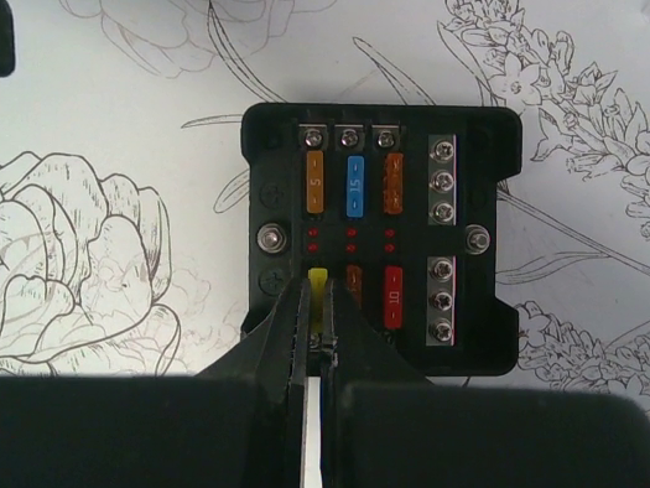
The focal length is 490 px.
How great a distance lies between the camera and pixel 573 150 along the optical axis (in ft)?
0.61

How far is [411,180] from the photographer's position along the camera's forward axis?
6.18 inches

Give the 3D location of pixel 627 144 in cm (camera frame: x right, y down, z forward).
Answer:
(11.7, -3.9, 18.7)

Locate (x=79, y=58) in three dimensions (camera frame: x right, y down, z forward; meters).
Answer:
(-0.092, -0.069, 0.178)

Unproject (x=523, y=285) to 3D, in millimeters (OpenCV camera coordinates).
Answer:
(76, 16, 188)

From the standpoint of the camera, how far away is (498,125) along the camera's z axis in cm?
15.7

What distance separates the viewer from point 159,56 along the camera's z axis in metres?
0.18

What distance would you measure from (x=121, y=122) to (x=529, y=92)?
0.15m

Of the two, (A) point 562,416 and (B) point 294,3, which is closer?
(A) point 562,416

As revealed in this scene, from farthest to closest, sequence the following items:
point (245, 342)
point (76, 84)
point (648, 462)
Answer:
point (76, 84), point (245, 342), point (648, 462)

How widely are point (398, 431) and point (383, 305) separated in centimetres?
12.4

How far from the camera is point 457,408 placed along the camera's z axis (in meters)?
0.03

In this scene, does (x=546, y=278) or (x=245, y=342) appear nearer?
(x=245, y=342)

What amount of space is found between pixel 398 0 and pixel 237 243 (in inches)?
4.33

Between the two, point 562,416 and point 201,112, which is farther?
point 201,112

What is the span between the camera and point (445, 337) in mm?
158

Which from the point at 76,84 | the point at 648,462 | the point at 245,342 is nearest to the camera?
the point at 648,462

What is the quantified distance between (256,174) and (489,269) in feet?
0.28

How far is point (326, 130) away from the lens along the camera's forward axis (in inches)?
6.16

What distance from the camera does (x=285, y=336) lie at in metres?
0.10

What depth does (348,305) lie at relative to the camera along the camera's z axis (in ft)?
0.39

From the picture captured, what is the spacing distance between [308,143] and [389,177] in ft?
0.09

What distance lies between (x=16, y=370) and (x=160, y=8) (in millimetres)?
147
